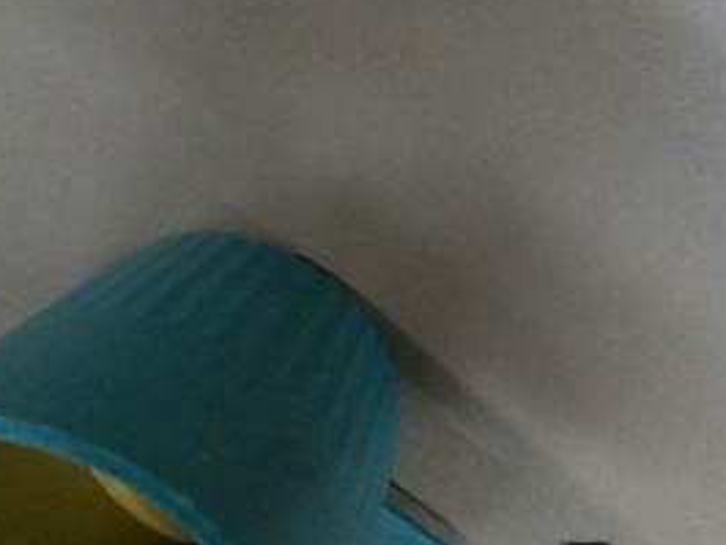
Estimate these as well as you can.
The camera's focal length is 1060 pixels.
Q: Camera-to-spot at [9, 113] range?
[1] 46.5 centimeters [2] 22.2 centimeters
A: 2
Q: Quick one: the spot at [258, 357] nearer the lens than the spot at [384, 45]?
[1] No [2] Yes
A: 2
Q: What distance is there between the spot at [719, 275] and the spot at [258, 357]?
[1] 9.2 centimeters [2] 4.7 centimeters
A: 1
